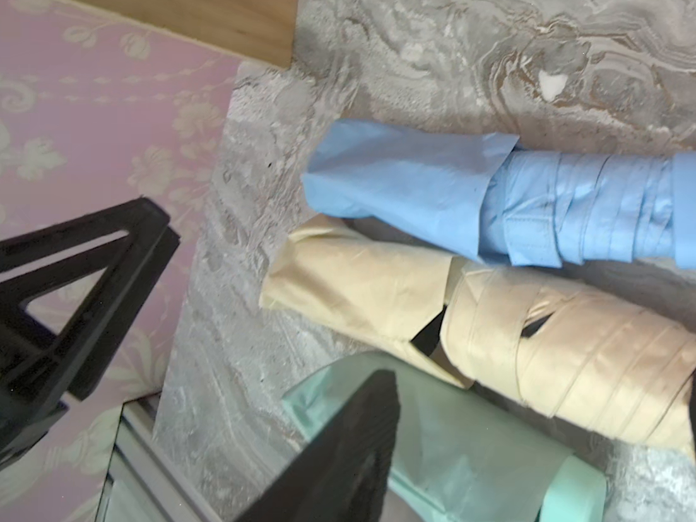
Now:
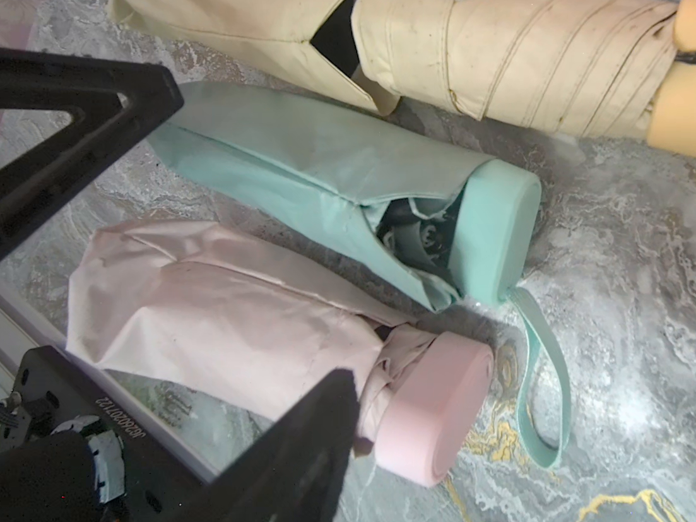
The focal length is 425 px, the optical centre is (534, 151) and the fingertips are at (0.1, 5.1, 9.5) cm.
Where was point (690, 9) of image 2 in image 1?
out of view
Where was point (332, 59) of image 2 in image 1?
[425, 351]
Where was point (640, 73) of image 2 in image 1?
[676, 426]
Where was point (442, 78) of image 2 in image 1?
[515, 391]
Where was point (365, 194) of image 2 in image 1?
[466, 517]
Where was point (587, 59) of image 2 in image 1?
[630, 408]
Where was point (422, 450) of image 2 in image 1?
out of view
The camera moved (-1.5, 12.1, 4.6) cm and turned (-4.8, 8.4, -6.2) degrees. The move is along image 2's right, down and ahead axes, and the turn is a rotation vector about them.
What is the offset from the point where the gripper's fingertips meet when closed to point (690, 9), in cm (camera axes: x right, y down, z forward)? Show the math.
In image 1: out of view, so can't triangulate
Depth: about 14.7 cm
Right of the camera: about 5.4 cm
Down from the camera: about -4.6 cm
From the fingertips = (right, down, depth) - fingertips = (5.4, -4.6, 14.7) - (0.1, 5.1, 9.5) = (5.3, -9.7, 5.2) cm
If I closed now, would that point be between the fingertips? no
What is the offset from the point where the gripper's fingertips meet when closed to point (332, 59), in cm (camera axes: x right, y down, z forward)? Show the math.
In image 1: (425, 351)
Lens distortion: small, but non-square pixels can throw off triangulation
Depth: about 21.3 cm
Right of the camera: about -10.1 cm
Down from the camera: about -4.3 cm
From the fingertips = (right, down, depth) - fingertips = (-10.1, -4.3, 21.3) - (0.1, 5.1, 9.5) = (-10.2, -9.4, 11.8) cm
If I closed now, would that point be between the fingertips? no
